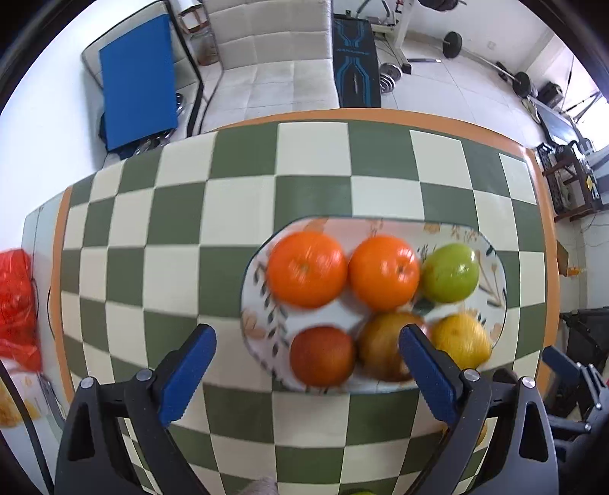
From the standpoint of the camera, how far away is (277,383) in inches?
8.40

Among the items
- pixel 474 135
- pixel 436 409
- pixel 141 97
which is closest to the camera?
pixel 436 409

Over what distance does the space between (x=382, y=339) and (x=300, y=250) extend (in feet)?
0.293

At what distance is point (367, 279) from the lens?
17.0cm

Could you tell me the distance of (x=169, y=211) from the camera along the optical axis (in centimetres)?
23.9

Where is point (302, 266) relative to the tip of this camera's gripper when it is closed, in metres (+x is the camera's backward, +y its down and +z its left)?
(-0.038, -0.029, 0.002)

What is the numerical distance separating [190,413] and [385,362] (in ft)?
0.766

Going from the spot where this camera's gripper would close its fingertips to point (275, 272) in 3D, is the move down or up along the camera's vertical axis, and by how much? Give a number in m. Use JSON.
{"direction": "up", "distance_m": 0.024}

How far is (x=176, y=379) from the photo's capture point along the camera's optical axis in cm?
6.9

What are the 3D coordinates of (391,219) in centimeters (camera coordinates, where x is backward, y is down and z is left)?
(-20.1, -3.6, -7.8)

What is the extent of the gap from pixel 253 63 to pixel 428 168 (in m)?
0.782

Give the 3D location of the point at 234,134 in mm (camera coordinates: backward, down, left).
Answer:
(-247, -151, 86)

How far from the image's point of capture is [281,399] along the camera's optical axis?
0.211m

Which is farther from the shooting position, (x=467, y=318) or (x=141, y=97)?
(x=141, y=97)

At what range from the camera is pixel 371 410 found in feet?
0.675

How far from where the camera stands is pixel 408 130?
24.0 centimetres

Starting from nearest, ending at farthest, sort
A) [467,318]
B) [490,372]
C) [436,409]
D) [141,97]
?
[436,409]
[467,318]
[490,372]
[141,97]

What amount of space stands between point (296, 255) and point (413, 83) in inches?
62.50

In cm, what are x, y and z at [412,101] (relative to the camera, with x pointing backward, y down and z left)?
(-104.5, -92.5, -62.9)

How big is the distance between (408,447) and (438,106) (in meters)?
1.601

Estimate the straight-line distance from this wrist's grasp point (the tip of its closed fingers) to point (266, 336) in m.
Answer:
0.087

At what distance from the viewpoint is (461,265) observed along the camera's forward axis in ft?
0.547

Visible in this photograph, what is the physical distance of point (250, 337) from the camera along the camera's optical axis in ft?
0.631

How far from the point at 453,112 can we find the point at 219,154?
152.5cm

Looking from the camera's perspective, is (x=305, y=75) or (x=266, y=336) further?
(x=305, y=75)

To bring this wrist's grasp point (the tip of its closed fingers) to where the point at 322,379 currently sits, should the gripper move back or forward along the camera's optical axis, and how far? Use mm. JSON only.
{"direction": "forward", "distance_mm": 27}
